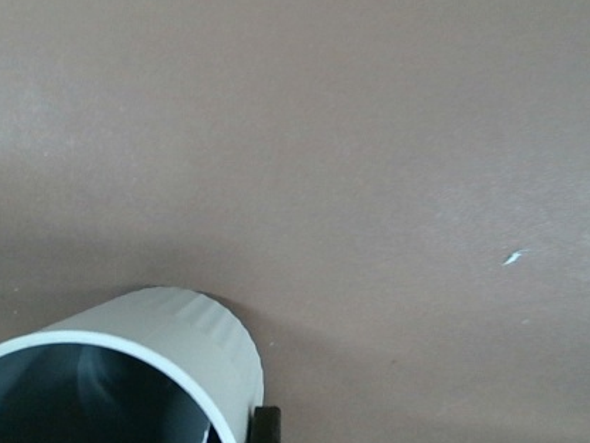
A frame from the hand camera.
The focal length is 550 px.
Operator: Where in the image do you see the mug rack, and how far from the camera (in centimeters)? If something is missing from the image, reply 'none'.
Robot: none
Operator: Tell me the distance between the camera and pixel 216,232. Measure in centimeters.
Robot: 21.9
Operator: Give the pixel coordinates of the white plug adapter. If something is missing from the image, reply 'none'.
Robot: none
Operator: Point to the cup. If something is missing from the image, reply 'none'.
Robot: 98,418
Operator: Say the depth of pixel 433,436. Measure in centimeters.
Robot: 21.3
